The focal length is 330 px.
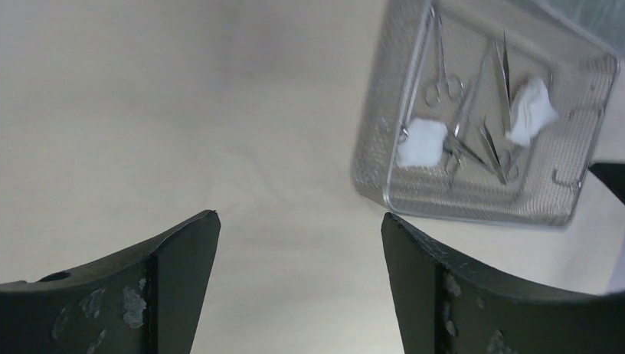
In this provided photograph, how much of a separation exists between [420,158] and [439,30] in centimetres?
15.0

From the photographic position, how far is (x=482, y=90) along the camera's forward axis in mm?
432

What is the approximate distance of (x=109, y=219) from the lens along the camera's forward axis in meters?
0.27

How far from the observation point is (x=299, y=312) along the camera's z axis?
372mm

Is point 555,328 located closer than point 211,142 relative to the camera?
Yes

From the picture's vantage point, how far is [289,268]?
1.164 feet

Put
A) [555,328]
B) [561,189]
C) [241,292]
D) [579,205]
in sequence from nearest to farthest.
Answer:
[555,328], [241,292], [561,189], [579,205]

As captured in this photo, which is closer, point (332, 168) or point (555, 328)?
point (555, 328)

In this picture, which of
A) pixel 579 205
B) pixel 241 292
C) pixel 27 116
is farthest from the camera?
pixel 579 205

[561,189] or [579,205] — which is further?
[579,205]

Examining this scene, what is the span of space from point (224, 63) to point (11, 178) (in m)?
0.18

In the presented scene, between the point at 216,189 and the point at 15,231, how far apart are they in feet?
0.49

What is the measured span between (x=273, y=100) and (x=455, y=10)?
252 mm

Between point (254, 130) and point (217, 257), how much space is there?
127 millimetres

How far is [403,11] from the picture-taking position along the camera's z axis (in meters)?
0.34

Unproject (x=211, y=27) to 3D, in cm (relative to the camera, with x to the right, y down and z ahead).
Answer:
(-8.4, -12.5, 27.6)

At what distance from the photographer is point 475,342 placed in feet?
0.21

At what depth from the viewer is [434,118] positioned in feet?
1.31

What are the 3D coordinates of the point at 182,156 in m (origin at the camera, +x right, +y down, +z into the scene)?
(-0.112, -0.017, 0.285)

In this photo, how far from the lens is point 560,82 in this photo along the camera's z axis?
50.3 cm

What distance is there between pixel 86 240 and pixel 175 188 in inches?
3.15

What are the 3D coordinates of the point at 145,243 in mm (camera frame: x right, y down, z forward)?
(-52, 20, 101)

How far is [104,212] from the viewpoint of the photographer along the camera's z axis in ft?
0.88
